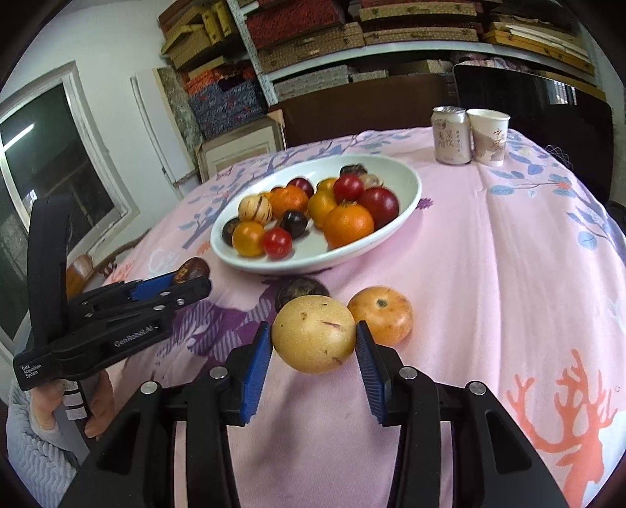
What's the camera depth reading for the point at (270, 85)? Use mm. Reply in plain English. Around 977 millimeters.
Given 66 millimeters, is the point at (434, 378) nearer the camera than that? no
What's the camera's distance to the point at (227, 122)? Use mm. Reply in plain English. Around 1240 millimeters.
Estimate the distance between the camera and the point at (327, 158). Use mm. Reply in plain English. 358 millimeters from the camera.
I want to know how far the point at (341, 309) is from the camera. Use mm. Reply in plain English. Its depth is about 116 millimeters.
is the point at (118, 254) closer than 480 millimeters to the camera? no
